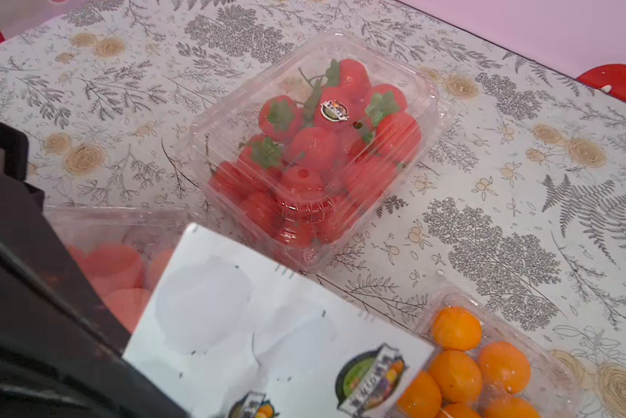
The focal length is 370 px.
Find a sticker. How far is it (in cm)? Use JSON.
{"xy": [369, 378], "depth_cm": 10.1}
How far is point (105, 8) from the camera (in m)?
0.521
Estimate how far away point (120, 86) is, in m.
0.435
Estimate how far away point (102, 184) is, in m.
0.358
